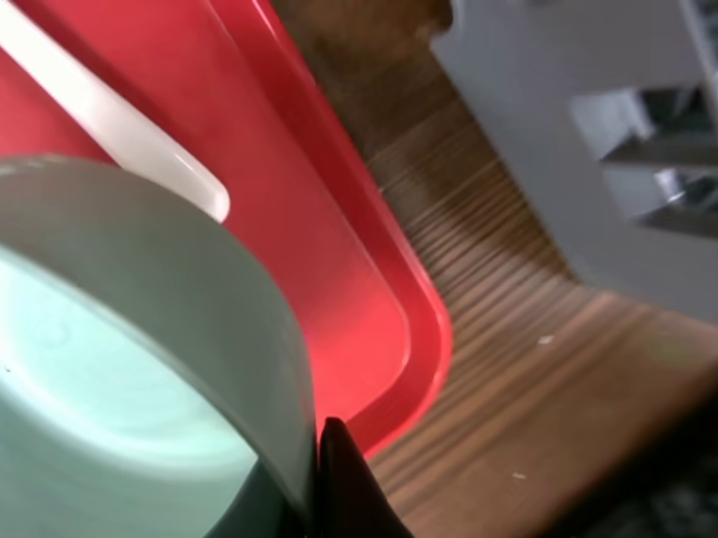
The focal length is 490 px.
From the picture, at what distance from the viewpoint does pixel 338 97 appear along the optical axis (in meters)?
0.195

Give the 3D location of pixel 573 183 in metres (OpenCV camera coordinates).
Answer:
(0.087, -0.035, 0.205)

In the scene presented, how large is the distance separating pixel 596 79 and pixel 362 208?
0.298 ft

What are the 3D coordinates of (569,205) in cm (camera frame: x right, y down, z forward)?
(9.1, -2.8, 21.9)

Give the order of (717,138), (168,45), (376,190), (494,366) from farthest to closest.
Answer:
(494,366)
(376,190)
(168,45)
(717,138)

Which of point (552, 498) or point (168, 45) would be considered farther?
point (552, 498)

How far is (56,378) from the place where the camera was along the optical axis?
0.425 feet

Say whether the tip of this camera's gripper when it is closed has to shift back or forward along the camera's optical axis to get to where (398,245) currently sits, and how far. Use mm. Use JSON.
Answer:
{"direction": "forward", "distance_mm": 109}

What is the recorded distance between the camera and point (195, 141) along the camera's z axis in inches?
7.04

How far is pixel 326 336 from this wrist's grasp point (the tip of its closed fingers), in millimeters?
126

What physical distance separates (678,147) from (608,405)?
0.191m

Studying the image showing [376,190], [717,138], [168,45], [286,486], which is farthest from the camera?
[376,190]

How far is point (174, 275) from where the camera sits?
0.077 metres

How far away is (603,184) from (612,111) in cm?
3.4

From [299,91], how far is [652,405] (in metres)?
0.285

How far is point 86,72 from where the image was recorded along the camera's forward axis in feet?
0.510

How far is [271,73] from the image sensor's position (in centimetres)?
17.6

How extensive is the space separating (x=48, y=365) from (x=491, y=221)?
0.191 m

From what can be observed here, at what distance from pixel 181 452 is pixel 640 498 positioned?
11.84 inches

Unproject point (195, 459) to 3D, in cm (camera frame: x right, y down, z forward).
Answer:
(-4.6, 5.4, 13.2)

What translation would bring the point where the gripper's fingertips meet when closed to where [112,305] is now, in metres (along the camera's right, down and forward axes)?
(-0.024, -0.029, -0.032)

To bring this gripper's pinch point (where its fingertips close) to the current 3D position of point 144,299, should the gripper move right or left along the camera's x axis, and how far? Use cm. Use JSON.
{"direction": "left", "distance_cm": 2.2}

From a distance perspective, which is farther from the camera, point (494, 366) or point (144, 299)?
point (494, 366)

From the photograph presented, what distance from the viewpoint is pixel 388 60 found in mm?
197

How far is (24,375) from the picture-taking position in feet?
0.419

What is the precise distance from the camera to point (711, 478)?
0.312 m
